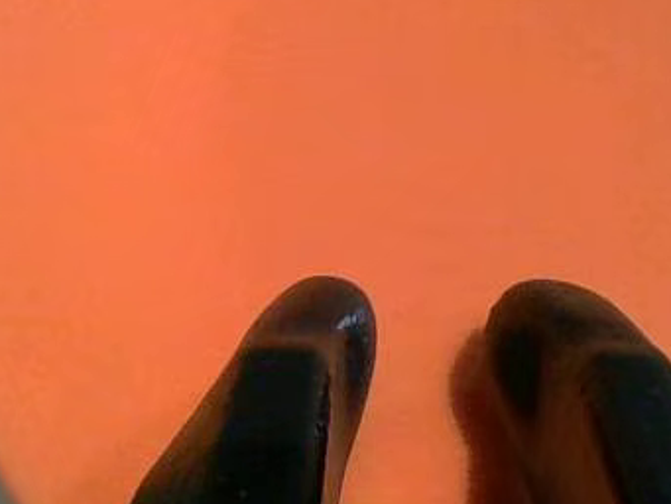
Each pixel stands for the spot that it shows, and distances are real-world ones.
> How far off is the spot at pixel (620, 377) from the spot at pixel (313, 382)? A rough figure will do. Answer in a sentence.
The distance from the spot at pixel (313, 382) to the spot at pixel (620, 377) is 3 cm.
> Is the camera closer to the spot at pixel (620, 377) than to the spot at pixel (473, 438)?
Yes
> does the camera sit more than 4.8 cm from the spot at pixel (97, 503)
Yes
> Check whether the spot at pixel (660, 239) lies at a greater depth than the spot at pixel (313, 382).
Yes
